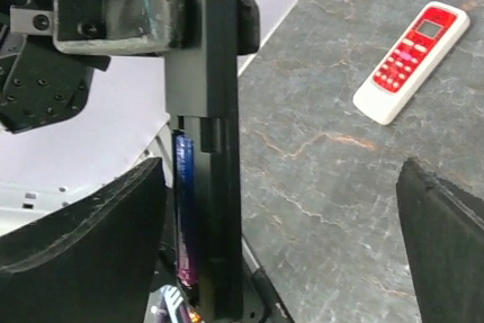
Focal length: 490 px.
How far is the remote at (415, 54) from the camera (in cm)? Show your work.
True span ~ 13.4 cm
Endpoints: (366, 115), (454, 7)
Span in the image = sqrt((454 - 366)**2 + (115 - 7)**2) = 139 px
Distance = focal length * true span / span in the image = 490 * 13.4 / 139 = 47.2 cm
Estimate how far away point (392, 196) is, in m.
0.431
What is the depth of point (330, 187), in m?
0.485
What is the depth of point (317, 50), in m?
0.608
